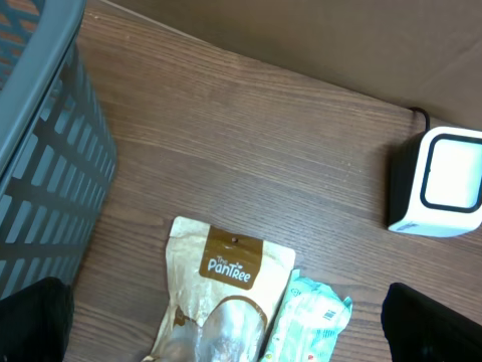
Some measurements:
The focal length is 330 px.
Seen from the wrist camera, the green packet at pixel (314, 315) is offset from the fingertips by 10cm right.
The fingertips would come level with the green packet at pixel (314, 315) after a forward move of 20cm.
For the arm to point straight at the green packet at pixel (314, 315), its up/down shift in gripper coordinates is 23cm down.
